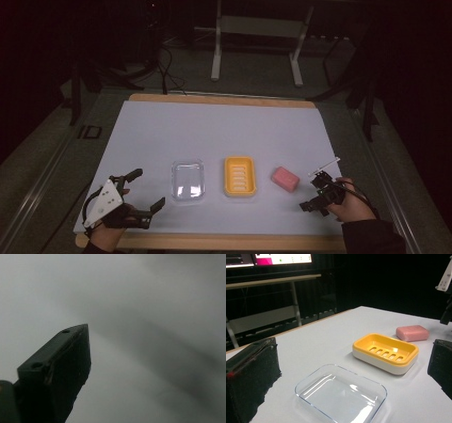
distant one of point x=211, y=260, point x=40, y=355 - point x=211, y=260
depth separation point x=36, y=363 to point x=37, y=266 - 7.7 cm
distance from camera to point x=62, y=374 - 7.2 cm
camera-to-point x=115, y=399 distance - 14.1 cm
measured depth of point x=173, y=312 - 12.7 cm
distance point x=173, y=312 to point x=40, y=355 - 8.2 cm
